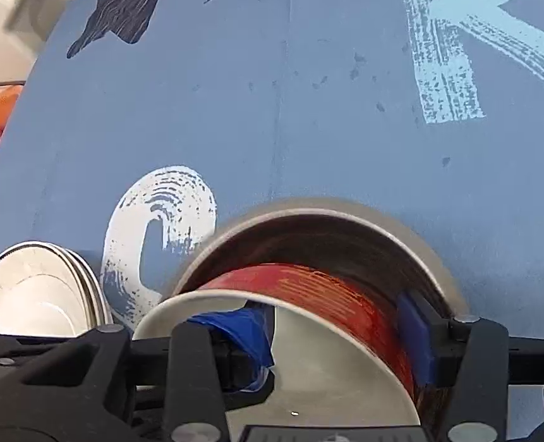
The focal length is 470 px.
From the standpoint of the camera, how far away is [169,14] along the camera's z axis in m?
0.449

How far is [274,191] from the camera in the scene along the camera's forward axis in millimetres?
285

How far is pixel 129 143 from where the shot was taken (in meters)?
0.379

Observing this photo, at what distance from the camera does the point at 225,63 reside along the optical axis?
1.188ft

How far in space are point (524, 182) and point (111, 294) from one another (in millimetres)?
273

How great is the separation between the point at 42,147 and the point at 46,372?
449mm

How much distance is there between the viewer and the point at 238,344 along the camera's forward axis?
0.106 m

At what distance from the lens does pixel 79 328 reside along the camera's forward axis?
0.295 metres

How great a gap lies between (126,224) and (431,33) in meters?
0.252

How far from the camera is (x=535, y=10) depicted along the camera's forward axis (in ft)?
0.802

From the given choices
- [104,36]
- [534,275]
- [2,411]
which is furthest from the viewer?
[104,36]

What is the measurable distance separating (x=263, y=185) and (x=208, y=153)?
5.8 centimetres

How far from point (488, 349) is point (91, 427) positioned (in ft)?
0.226

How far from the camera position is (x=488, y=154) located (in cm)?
22.7

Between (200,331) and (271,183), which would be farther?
(271,183)

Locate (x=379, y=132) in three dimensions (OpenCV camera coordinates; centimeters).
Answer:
(6.2, -5.1, 26.5)

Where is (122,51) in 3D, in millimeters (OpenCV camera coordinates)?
(-162, -174, 460)

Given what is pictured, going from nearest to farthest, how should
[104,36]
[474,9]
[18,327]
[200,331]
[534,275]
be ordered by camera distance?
[200,331], [534,275], [474,9], [18,327], [104,36]

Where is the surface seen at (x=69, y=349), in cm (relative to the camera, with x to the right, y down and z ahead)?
(-4.1, 2.6, 8.5)

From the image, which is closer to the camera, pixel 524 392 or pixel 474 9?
pixel 524 392

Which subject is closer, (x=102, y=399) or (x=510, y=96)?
(x=102, y=399)

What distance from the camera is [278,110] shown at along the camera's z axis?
31.2 centimetres

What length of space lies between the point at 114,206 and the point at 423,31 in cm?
26.0
